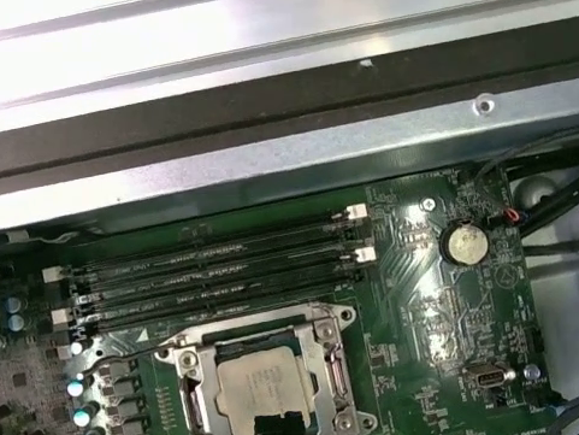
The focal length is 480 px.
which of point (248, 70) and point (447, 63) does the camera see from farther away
point (248, 70)
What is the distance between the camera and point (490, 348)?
9.7 inches
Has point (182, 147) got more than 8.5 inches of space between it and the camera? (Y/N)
N
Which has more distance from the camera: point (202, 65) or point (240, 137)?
point (202, 65)
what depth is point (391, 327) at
9.6 inches
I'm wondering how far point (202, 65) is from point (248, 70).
1.0 inches
